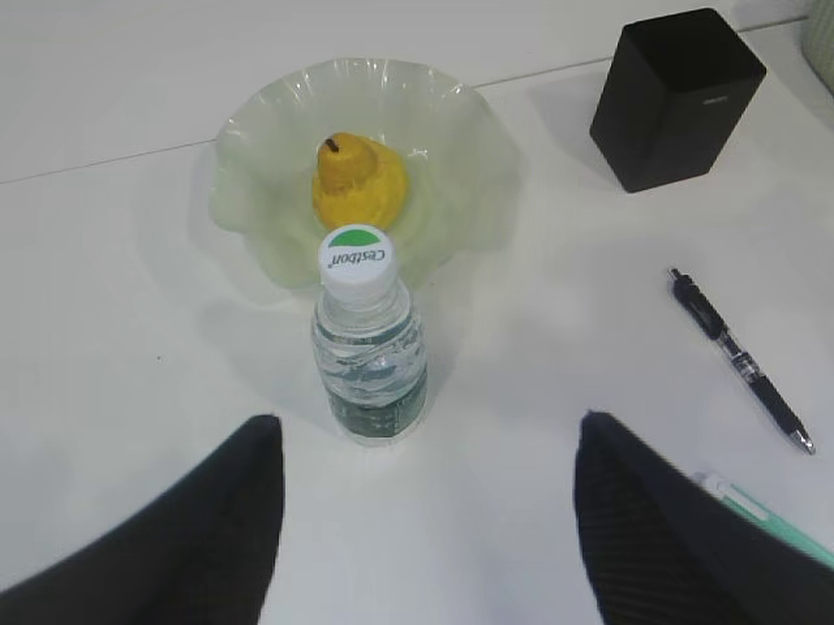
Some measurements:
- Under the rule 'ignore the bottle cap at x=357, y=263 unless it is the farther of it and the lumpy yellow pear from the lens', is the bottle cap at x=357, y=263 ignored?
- Yes.
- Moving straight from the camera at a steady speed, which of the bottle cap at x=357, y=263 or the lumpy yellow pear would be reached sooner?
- The bottle cap.
